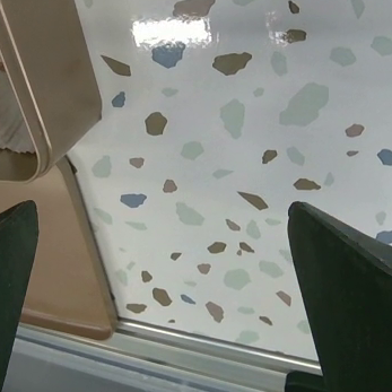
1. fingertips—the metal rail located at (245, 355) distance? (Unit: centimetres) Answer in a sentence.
The separation between the fingertips and the metal rail located at (245, 355) measures 22.6 centimetres.
